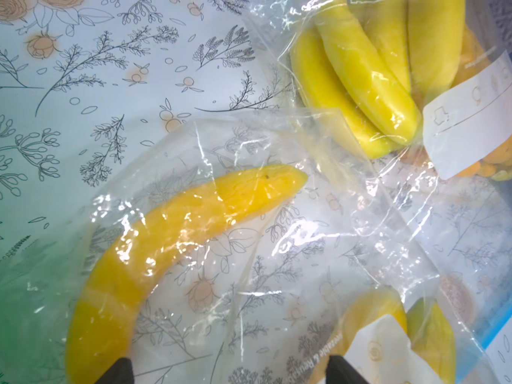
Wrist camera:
Judged from the camera's view, is the sentence 'the white label at column 477, row 114 is not on the gripper's left' true or false?
true
Relative to the white label at column 477, row 114, which way, left or right in the camera view, is the gripper's sideways misalignment?
left
Does the banana at column 371, row 83 appear somewhere other than left of the photo's centre?
yes
